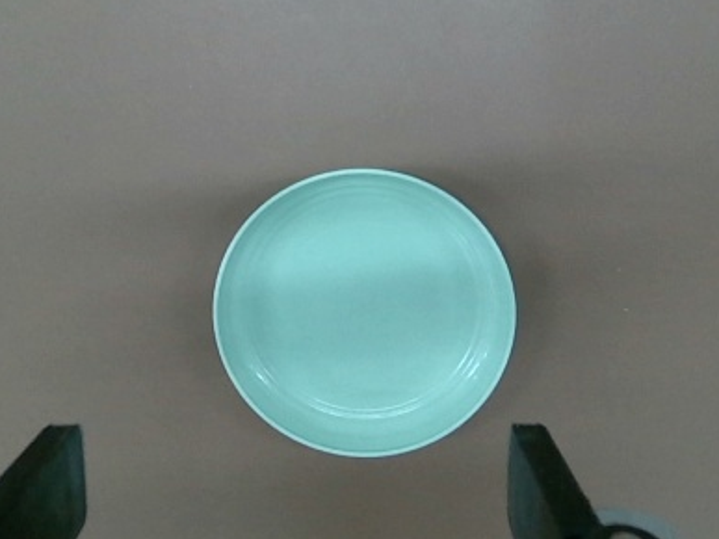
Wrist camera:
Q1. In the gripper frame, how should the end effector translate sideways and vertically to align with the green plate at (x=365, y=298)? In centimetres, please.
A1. Move the gripper 2.4cm to the right and 5.5cm down.

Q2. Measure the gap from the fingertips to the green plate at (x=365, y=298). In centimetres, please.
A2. Estimated at 32.7cm.

